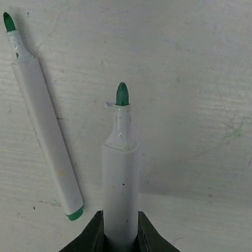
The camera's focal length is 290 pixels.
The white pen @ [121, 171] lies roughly 0.052 meters from the fingertips.
